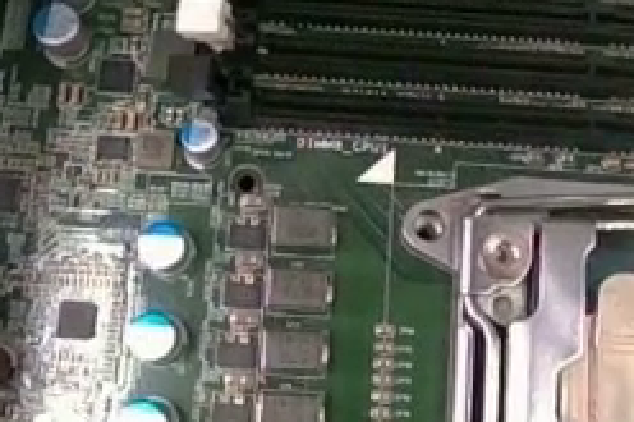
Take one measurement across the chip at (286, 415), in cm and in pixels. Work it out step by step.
Actual size ≈ 1.1 cm
Endpoints: (256, 415), (323, 415)
Apparent size = 323 − 256 = 67 px
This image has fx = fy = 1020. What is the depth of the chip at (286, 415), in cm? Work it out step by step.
Depth = focal length × actual size ÷ apparent size = 1020 × 1.1 ÷ 67 = 16.7 cm
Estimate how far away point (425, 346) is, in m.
0.17
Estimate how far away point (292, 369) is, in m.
0.17
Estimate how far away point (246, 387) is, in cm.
16.9
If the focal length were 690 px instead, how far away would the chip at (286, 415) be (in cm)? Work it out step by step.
Depth = focal length × actual size ÷ apparent size = 690 × 1.1 ÷ 67 = 11.3 cm
